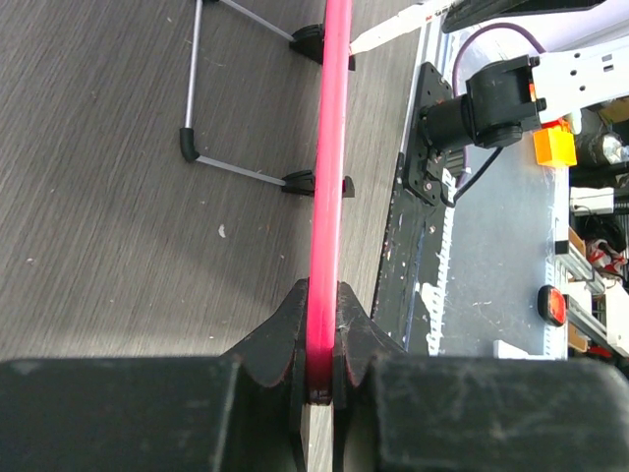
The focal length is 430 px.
Input: does the spot at pixel (62, 126) sit closer to the lens than the spot at pixel (214, 148) does
Output: yes
Input: please estimate depth for the spot at pixel (34, 212)
Output: approx. 25.9 centimeters
Input: Compute the depth of the spot at pixel (394, 274) in camera coordinates.
Output: approx. 48.4 centimeters
Input: distance from camera to the spot at pixel (625, 260)?
Output: approx. 344.0 centimeters
